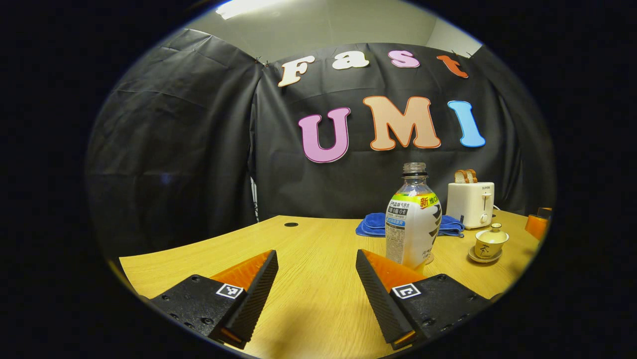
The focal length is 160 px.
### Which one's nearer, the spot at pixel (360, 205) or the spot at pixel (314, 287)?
spot at pixel (314, 287)

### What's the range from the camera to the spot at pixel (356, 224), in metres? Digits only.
0.602

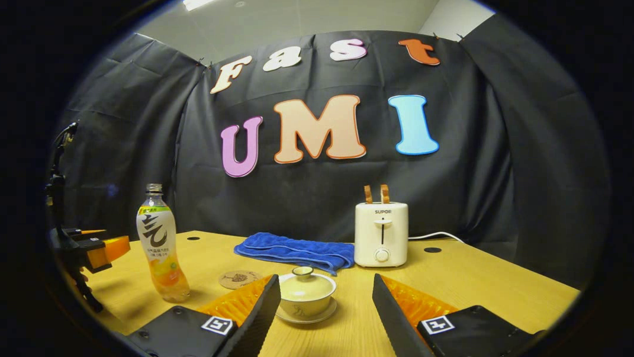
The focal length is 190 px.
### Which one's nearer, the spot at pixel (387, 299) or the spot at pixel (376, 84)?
spot at pixel (387, 299)

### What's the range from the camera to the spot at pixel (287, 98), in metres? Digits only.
0.851

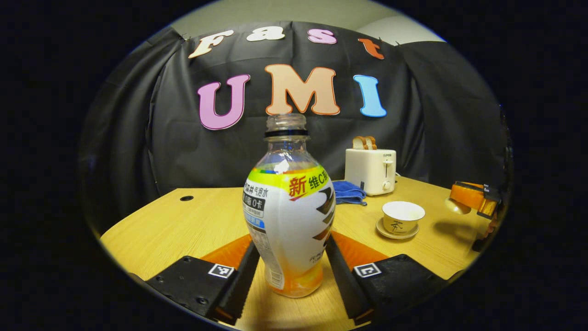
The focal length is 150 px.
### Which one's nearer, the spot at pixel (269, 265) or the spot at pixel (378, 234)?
spot at pixel (269, 265)

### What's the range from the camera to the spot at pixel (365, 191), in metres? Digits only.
0.455

